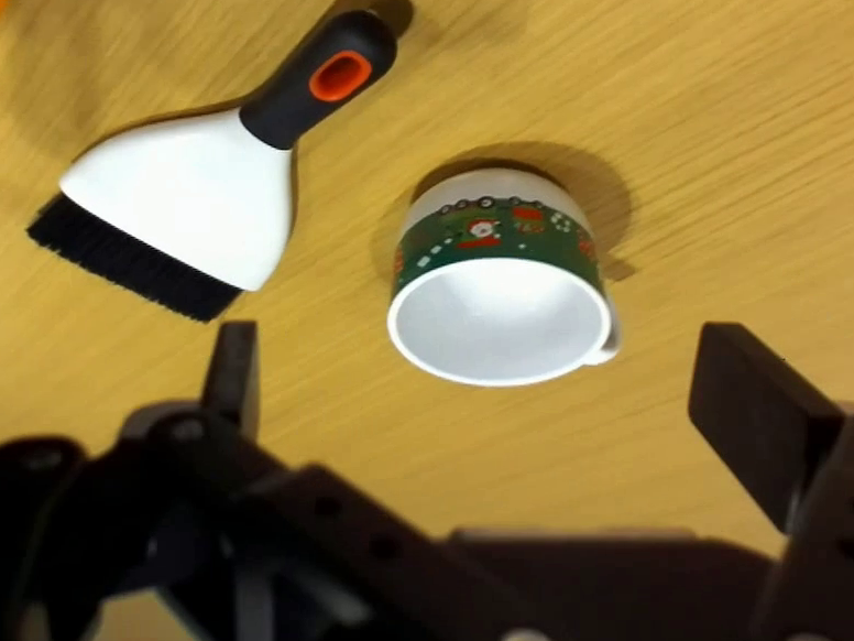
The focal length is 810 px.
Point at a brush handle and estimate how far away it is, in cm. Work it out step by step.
Location: (342, 58)
Endpoints: (296, 52), (340, 105)
Size in the image = sqrt((340 - 296)^2 + (105 - 52)^2) = 69 px
True size: about 3.4 cm
Depth = focal length * true size / size in the image = 810 * 3.4 / 69 = 39.9 cm
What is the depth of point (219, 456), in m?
0.109
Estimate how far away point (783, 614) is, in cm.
7.5
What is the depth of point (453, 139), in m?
0.460
